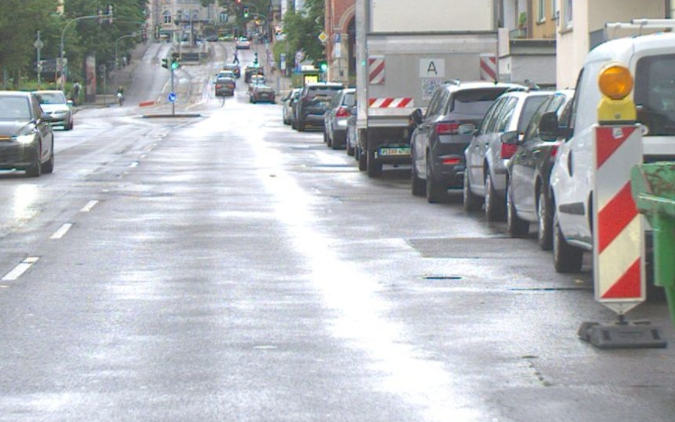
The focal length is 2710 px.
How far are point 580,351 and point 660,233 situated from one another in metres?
1.29

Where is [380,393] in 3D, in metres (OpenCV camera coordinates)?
(0.20, 0.85, 12.73)

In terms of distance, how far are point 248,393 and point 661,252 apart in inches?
160

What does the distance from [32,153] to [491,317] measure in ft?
95.5

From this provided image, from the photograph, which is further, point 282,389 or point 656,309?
point 656,309

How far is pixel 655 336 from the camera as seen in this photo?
15.8 m

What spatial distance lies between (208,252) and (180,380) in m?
10.1

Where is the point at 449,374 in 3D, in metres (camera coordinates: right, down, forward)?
(0.56, 0.81, 13.65)

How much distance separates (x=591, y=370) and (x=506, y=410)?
205 cm

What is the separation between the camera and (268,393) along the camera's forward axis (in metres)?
12.6

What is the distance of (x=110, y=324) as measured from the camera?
16.5 metres

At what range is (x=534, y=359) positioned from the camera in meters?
14.2

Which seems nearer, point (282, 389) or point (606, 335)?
point (282, 389)

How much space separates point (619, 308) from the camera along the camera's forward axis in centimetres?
1596

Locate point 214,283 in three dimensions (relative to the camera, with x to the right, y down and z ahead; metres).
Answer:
(-0.90, 0.52, 19.74)

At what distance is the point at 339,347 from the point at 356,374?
156 centimetres

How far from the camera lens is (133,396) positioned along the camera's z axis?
12755 mm

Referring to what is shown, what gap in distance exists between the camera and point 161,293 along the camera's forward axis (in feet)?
62.9

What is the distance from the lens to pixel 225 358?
14.3m

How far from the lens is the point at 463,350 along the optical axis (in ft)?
49.0
